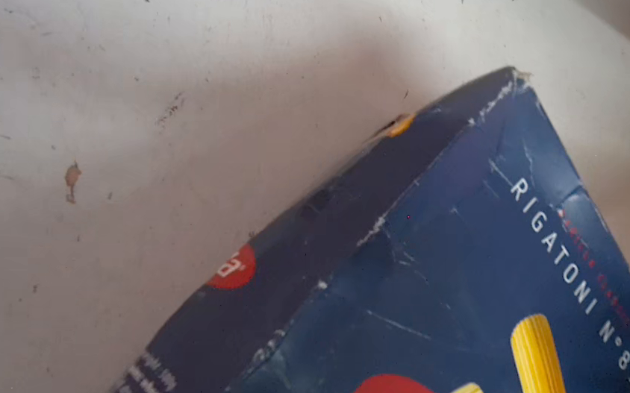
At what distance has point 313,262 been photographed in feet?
0.416

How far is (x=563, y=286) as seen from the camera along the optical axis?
0.502 ft

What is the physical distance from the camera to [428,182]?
0.133m

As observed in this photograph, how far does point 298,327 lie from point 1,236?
9.0 centimetres

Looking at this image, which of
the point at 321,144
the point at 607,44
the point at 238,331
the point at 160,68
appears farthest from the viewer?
the point at 607,44

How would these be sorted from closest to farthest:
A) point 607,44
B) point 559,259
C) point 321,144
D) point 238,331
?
point 238,331
point 559,259
point 321,144
point 607,44

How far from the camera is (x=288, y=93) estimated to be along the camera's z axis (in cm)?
19.0

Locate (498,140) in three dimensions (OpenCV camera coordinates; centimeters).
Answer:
(5.5, -1.6, 14.3)

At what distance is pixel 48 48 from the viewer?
0.527ft

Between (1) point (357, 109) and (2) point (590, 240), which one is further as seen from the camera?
(1) point (357, 109)

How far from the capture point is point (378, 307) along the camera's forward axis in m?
0.126

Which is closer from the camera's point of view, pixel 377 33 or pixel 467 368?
pixel 467 368

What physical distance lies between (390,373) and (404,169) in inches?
1.98

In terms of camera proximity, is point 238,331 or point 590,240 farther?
point 590,240

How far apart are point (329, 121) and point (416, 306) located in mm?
88

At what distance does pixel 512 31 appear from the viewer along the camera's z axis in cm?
24.3

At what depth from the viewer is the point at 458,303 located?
0.136 m

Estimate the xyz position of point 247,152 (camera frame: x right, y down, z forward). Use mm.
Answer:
(-22, -15, 183)

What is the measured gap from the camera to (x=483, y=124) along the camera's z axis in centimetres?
14.0

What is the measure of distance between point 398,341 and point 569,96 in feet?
0.644

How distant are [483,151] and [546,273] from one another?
0.043 metres

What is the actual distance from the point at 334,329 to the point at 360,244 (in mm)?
20

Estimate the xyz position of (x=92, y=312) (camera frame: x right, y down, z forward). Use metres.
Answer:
(-0.064, 0.032, 0.160)
